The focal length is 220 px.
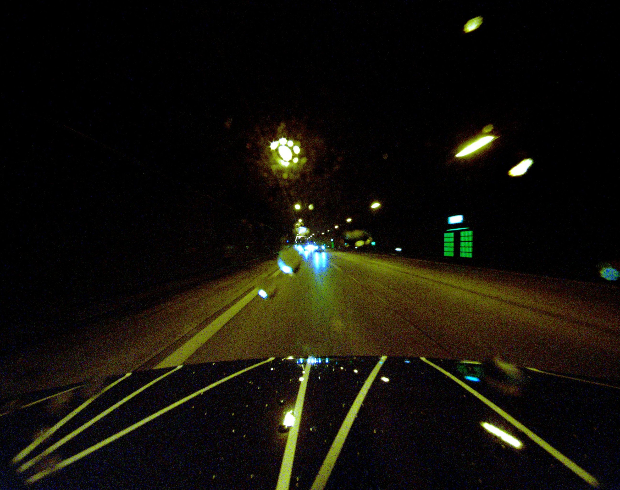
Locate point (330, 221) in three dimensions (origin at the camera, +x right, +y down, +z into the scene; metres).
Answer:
(2.88, -3.90, 32.83)

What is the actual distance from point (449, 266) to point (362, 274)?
6196mm

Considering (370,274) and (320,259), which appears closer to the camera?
(370,274)

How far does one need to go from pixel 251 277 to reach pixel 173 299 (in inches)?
182

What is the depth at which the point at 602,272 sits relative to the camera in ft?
25.6

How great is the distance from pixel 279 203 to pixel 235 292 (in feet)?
37.6

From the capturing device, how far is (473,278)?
9.03m

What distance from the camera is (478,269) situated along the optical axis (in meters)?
11.3

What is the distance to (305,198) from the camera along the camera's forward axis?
16.1m

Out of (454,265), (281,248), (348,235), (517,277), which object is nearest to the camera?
(517,277)

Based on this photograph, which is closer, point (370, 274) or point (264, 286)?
point (264, 286)

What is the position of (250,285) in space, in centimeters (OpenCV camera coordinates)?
(-260, 163, 924)

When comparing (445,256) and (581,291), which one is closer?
(581,291)

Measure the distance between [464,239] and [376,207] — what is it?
25.1 feet

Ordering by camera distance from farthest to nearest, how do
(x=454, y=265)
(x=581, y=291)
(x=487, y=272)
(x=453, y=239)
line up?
(x=453, y=239) → (x=454, y=265) → (x=487, y=272) → (x=581, y=291)

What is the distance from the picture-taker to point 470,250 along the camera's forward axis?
46.4 ft

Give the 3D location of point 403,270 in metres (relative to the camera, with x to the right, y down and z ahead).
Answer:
(5.10, 1.30, 12.05)

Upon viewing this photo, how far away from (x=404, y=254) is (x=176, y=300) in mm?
21850

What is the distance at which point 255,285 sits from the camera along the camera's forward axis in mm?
9376

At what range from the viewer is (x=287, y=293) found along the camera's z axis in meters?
7.53

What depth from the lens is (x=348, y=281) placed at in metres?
9.38

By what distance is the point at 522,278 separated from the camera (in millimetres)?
8680

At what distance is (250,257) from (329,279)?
12397 mm
